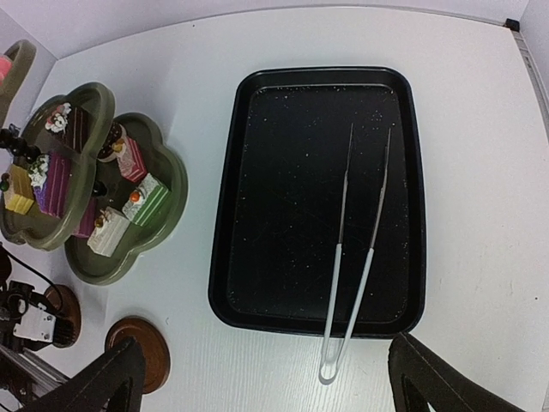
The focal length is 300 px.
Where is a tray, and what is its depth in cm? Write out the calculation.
Location: (284, 188)
Endpoints: (219, 199), (424, 204)
Size in the image = √((424 − 219)² + (204 − 199)²) = 205 px
Physical size ≈ 24.1 cm
Distance = focal length × physical size ÷ size in the image = 300 × 24.1 ÷ 205 = 35.3 cm
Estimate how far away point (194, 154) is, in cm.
41.0
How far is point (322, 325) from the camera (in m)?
0.303
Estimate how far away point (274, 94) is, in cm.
40.8
